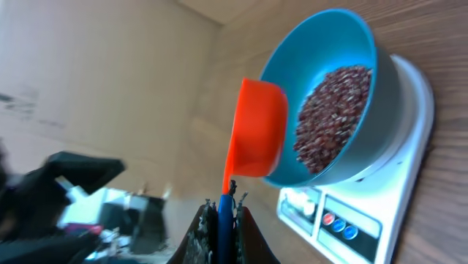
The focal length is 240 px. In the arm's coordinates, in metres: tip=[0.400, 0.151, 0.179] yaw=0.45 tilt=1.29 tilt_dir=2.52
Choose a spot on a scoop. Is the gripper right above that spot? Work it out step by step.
Scoop: at (260, 116)
Going straight down, the gripper lands at: (452, 251)
Gap right in the image ≈ 0.003 m
Gap up in the image ≈ 0.054 m
Image right, in the arm's axes = (cos(yaw), sin(yaw)) = (cos(0.45), sin(0.45)) = (0.900, 0.435)
Image up, in the arm's axes = (-sin(yaw), cos(yaw)) = (-0.435, 0.900)
Move = gap right · image right + gap up · image up = 0.003 · (0.900, 0.435) + 0.054 · (-0.435, 0.900) = (-0.021, 0.050) m
Target = tip + move = (0.400, 0.151) + (-0.021, 0.050) = (0.379, 0.201) m
Distance to move = √((-0.021)² + 0.050²) = 0.054 m
Lined up (within 0.02 m)? 0.054 ≥ 0.02, so no
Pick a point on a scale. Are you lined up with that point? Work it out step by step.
Scale: at (345, 215)
Going straight down, the gripper lands at: (452, 251)
Gap right in the image ≈ -0.068 m
Gap up in the image ≈ 0.036 m
Image right, in the arm's axes = (cos(yaw), sin(yaw)) = (cos(0.45), sin(0.45)) = (0.900, 0.435)
Image up, in the arm's axes = (-sin(yaw), cos(yaw)) = (-0.435, 0.900)
Move = gap right · image right + gap up · image up = -0.068 · (0.900, 0.435) + 0.036 · (-0.435, 0.900) = (-0.077, 0.003) m
Target = tip + move = (0.400, 0.151) + (-0.077, 0.003) = (0.323, 0.154) m
Distance to move = √((-0.077)² + 0.003²) = 0.077 m
Lined up (within 0.02 m)? 0.077 ≥ 0.02, so no
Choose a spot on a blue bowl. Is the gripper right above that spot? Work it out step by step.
Blue bowl: at (329, 43)
Going straight down, the gripper lands at: (452, 251)
Gap right in the image ≈ -0.002 m
Gap up in the image ≈ 0.194 m
Image right, in the arm's axes = (cos(yaw), sin(yaw)) = (cos(0.45), sin(0.45)) = (0.900, 0.435)
Image up, in the arm's axes = (-sin(yaw), cos(yaw)) = (-0.435, 0.900)
Move = gap right · image right + gap up · image up = -0.002 · (0.900, 0.435) + 0.194 · (-0.435, 0.900) = (-0.086, 0.174) m
Target = tip + move = (0.400, 0.151) + (-0.086, 0.174) = (0.314, 0.325) m
Distance to move = √((-0.086)² + 0.174²) = 0.194 m
Lined up (within 0.02 m)? 0.194 ≥ 0.02, so no
